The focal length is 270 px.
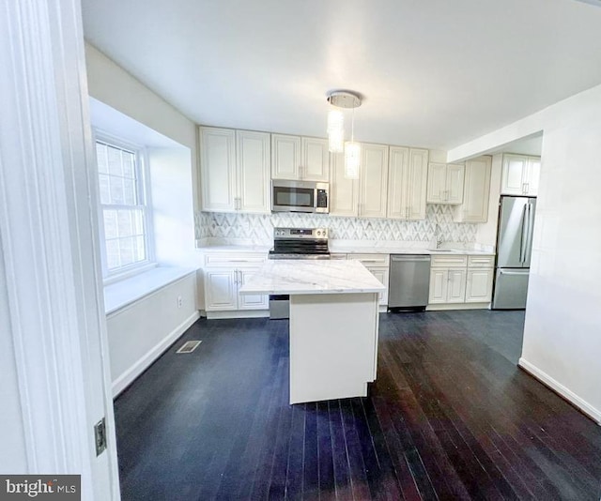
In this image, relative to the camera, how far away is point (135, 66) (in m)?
1.99

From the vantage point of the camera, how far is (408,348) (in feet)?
9.25

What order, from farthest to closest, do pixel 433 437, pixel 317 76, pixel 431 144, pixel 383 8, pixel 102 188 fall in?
pixel 431 144 > pixel 102 188 > pixel 317 76 > pixel 433 437 > pixel 383 8

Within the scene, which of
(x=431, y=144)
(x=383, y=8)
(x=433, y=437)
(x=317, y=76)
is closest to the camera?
(x=383, y=8)

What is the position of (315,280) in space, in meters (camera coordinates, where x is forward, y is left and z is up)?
(1.90, -0.10, -0.21)

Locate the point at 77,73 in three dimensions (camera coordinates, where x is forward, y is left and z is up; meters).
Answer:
(0.48, 0.40, 0.31)

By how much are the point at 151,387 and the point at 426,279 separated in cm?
349

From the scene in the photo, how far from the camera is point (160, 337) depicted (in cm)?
262

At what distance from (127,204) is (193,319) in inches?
60.5

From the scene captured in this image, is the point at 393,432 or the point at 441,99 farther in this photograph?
the point at 441,99

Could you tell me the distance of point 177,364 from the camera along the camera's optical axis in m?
2.46

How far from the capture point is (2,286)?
1.44 feet

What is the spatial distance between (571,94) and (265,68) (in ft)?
7.87

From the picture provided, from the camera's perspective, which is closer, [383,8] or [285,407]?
[383,8]

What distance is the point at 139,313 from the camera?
90.2 inches

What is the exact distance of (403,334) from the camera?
3.16 metres

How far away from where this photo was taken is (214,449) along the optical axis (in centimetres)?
157

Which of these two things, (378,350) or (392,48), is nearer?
(392,48)

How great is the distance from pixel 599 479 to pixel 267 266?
2.36m

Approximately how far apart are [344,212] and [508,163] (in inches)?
97.2

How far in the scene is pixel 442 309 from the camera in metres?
4.04

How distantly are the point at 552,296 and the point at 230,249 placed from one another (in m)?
3.28

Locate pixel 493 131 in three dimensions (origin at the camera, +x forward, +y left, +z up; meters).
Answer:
(3.09, -2.20, 1.36)
